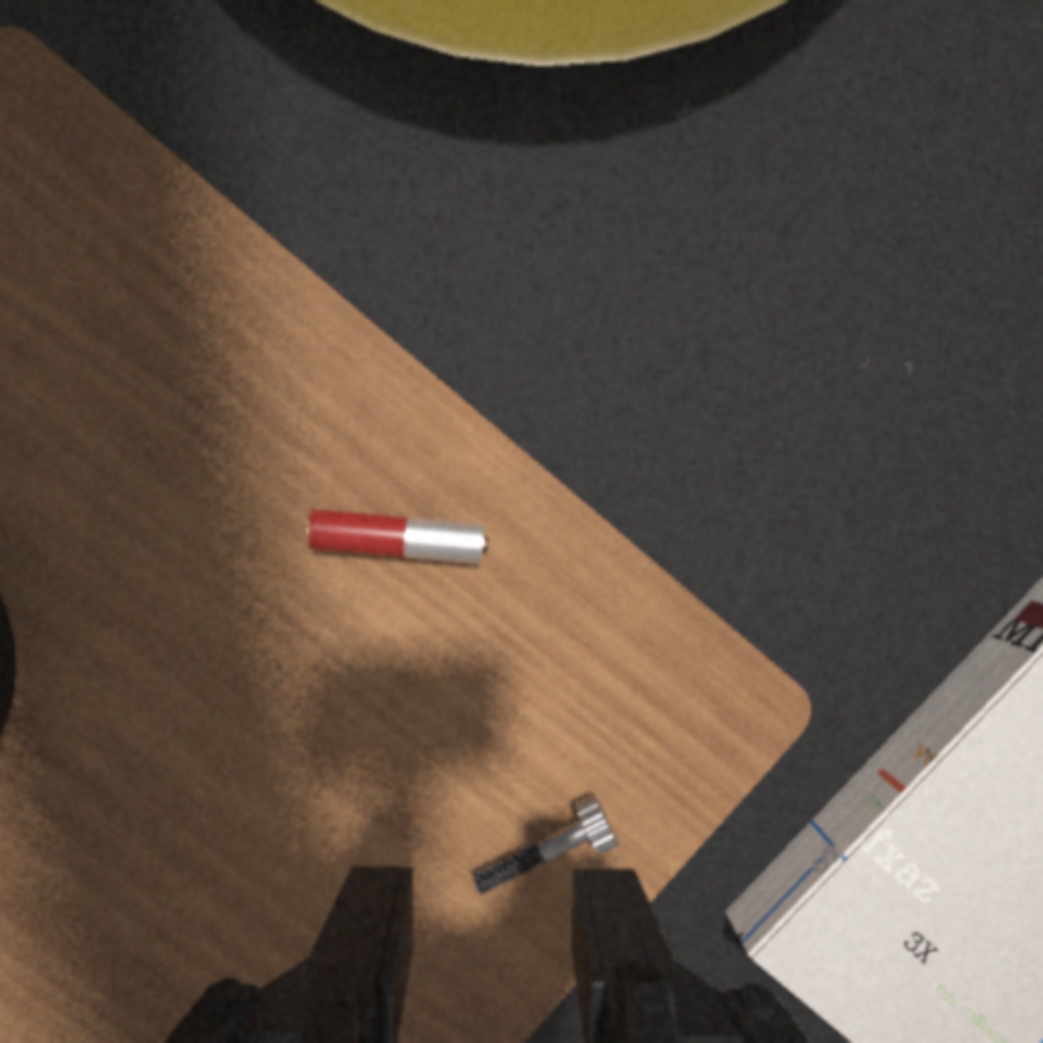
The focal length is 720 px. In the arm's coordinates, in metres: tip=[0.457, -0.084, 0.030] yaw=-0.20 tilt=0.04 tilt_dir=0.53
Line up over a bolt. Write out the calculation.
Bolt: at (553, 846)
Spot straight below the gripper: (487, 756)
Gap right in the picture ≈ 0.017 m
Gap up in the picture ≈ -0.020 m
Picture right, in the arm's axes = (cos(yaw), sin(yaw)) = (cos(-0.20), sin(-0.20)) = (0.980, -0.199)
Picture up, in the arm's axes = (-sin(yaw), cos(yaw)) = (0.199, 0.980)
Move = gap right × picture right + gap up × picture up = 0.017 × (0.980, -0.199) + (-0.020) × (0.199, 0.980) = (0.013, -0.023) m
Goal = tip + move = (0.457, -0.084) + (0.013, -0.023) = (0.470, -0.107) m
Distance to move = √(0.013² + (-0.023)²) = 0.026 m
Lined up before the move (within 0.02 m)? 0.026 ≥ 0.02, so no
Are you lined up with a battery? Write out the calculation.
Battery: at (396, 535)
Spot straight below the gripper: (487, 756)
Gap right in the picture ≈ -0.024 m
Gap up in the picture ≈ 0.062 m
Picture right, in the arm's axes = (cos(yaw), sin(yaw)) = (cos(-0.20), sin(-0.20)) = (0.980, -0.199)
Picture up, in the arm's axes = (-sin(yaw), cos(yaw)) = (0.199, 0.980)
Move = gap right × picture right + gap up × picture up = -0.024 × (0.980, -0.199) + 0.062 × (0.199, 0.980) = (-0.011, 0.066) m
Goal = tip + move = (0.457, -0.084) + (-0.011, 0.066) = (0.446, -0.018) m
Distance to move = √((-0.011)² + 0.066²) = 0.067 m
Lined up (within 0.02 m)? 0.067 ≥ 0.02, so no
